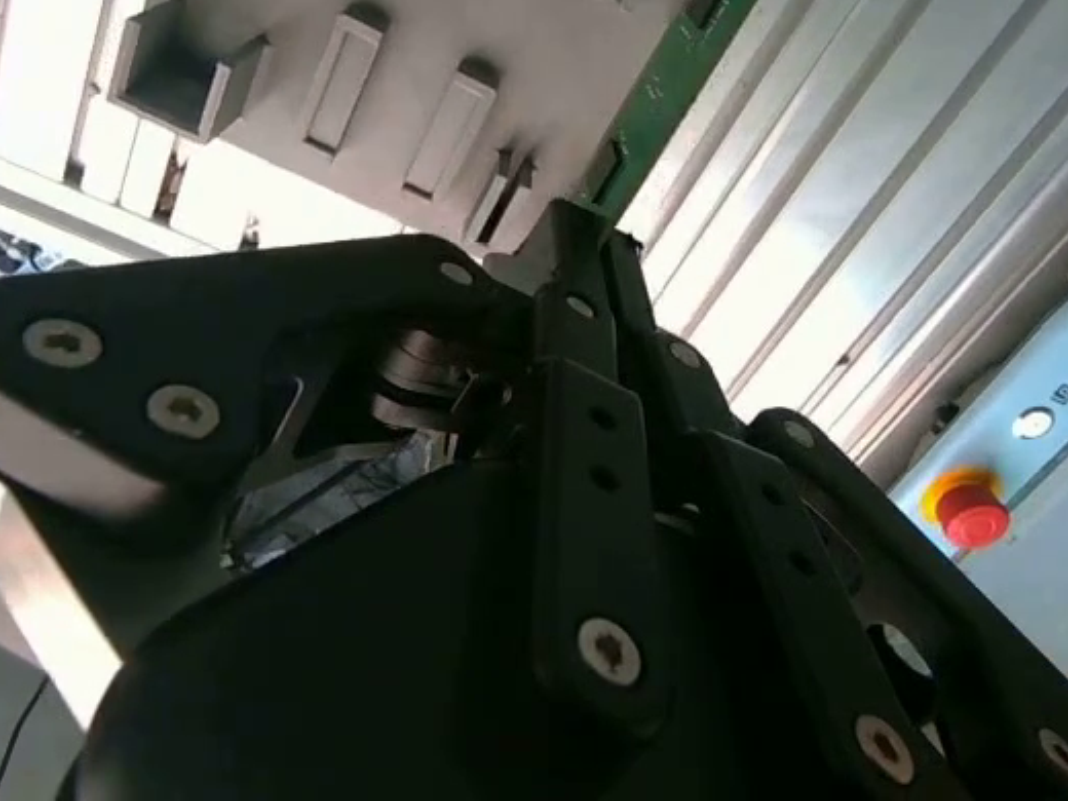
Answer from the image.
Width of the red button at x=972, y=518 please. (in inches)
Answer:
roughly 1.2 inches
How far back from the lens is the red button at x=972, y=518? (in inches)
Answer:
Approximately 14.2 inches.
